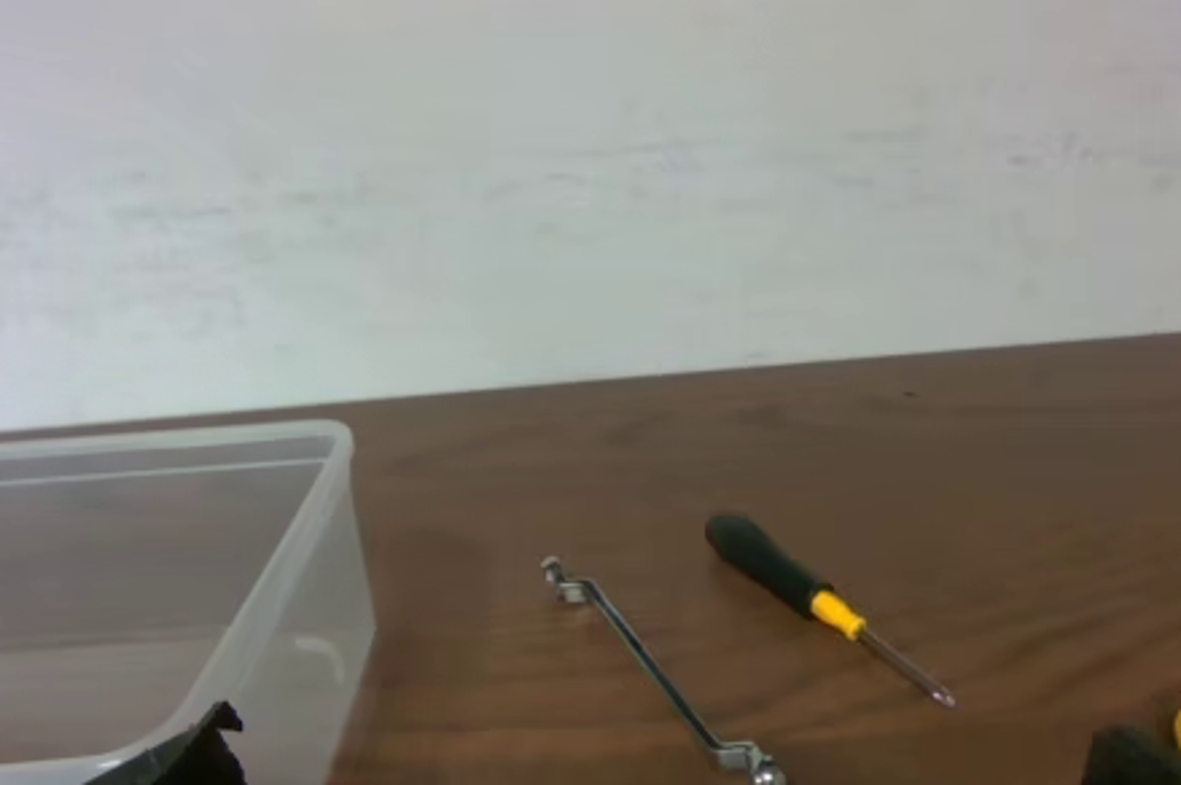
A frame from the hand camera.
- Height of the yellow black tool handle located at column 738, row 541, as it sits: 1.6 centimetres.
